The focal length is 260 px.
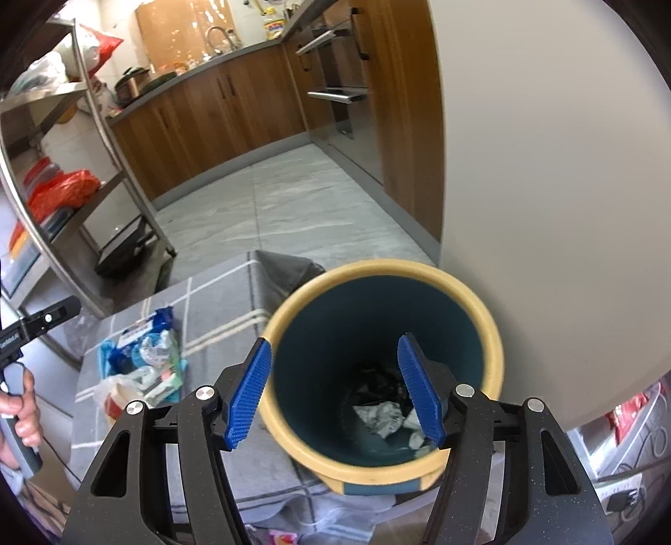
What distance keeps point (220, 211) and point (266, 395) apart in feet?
3.714

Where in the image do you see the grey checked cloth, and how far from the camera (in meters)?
(235, 319), 0.355 meters

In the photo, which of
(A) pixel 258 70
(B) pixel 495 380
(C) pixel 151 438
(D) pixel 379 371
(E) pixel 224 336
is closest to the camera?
(C) pixel 151 438

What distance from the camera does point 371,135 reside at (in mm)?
660

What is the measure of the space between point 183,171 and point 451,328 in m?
1.754

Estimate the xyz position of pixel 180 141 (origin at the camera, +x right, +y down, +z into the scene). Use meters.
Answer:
(-0.983, -0.854, 1.241)

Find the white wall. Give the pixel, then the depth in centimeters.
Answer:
(545,168), 13.0 centimeters

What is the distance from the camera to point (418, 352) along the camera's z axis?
0.102 meters

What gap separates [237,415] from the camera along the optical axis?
0.232ft

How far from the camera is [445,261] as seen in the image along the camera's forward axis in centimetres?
34.8

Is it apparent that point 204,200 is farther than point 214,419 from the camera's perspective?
Yes

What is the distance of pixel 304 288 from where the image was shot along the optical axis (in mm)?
322

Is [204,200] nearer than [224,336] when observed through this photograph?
No

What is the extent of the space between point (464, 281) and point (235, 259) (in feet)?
1.258

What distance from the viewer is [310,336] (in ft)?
1.100

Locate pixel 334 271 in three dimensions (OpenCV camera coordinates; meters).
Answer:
(-0.003, -0.008, 0.332)

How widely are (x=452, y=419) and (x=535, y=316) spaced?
206 millimetres

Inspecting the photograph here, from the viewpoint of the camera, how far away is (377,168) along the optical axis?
738mm

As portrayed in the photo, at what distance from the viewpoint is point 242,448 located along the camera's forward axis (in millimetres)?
224

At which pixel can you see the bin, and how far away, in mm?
(495, 336), 221 mm
